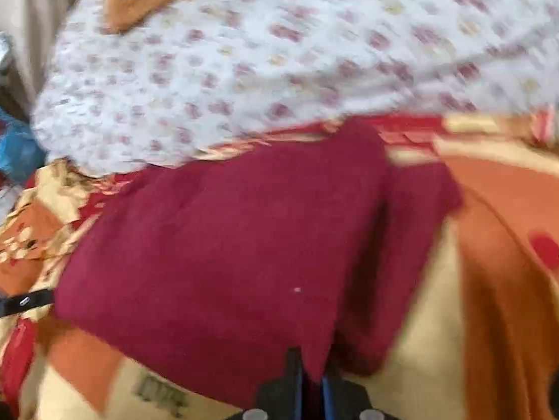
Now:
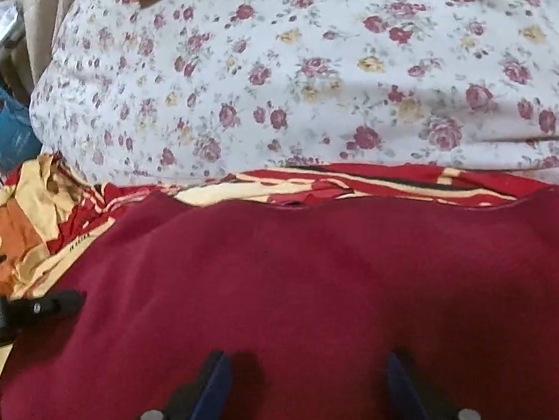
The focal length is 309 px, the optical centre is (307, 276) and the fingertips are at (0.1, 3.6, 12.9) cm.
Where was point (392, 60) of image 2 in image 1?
[290, 55]
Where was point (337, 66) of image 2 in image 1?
[256, 67]
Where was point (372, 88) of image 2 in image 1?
[278, 78]
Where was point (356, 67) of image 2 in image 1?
[268, 65]
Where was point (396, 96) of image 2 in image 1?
[295, 80]
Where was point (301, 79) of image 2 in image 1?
[235, 80]
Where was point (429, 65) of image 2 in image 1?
[314, 53]
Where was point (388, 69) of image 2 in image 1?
[288, 62]
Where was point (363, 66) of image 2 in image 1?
[272, 63]
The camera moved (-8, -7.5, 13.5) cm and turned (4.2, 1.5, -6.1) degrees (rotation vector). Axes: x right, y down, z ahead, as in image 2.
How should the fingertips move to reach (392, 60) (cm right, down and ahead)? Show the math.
Match in image 1: (290, 55)
Lens distortion: too large to triangulate
Estimated depth: about 22.8 cm
Right of the camera: about 8.0 cm
Down from the camera: about -20.2 cm
From the fingertips = (right, down, depth) - fingertips = (8.0, -20.2, 22.8) - (0.1, 3.6, 12.9) = (7.9, -23.8, 9.9) cm
Would the fingertips close on that exact spot? no
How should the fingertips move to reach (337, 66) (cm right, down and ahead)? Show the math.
Match in image 1: (256, 67)
Lens distortion: too large to triangulate
Estimated depth: about 24.8 cm
Right of the camera: about 3.0 cm
Down from the camera: about -20.3 cm
From the fingertips = (right, down, depth) - fingertips = (3.0, -20.3, 24.8) - (0.1, 3.6, 12.9) = (2.9, -23.9, 11.9) cm
Would the fingertips close on that exact spot? no
